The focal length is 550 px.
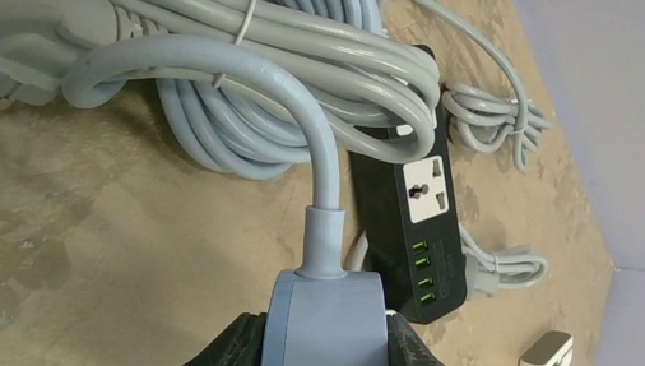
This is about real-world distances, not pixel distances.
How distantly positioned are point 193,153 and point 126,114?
0.095 ft

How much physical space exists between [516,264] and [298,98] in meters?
0.36

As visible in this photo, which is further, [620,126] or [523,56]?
[620,126]

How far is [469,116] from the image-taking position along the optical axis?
0.38m

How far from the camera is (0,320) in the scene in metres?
0.19

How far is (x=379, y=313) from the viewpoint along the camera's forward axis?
121mm

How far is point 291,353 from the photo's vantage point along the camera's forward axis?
110 mm

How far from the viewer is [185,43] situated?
134mm

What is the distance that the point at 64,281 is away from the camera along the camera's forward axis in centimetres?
20.4

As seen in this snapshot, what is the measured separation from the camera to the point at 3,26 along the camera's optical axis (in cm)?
14.5

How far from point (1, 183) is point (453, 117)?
30.3 cm

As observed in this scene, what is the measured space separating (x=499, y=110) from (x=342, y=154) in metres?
0.14

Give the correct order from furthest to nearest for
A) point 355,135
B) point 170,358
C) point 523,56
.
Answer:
1. point 523,56
2. point 170,358
3. point 355,135

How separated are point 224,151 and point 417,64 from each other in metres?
0.09

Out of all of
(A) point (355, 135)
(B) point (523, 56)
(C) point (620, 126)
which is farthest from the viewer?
(C) point (620, 126)

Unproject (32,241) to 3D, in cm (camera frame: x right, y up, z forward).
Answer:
(-10.1, -2.1, 19.5)

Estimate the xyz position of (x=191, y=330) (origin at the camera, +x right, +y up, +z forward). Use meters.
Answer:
(-0.059, -0.067, 0.246)

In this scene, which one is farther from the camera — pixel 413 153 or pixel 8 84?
pixel 413 153

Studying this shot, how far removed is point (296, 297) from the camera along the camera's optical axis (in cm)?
12.4

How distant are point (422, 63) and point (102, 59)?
115 mm

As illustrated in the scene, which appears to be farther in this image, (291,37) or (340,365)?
(291,37)

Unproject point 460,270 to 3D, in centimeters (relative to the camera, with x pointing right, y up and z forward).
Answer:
(8.5, -5.4, 33.0)

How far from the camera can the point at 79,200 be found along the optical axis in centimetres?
20.7
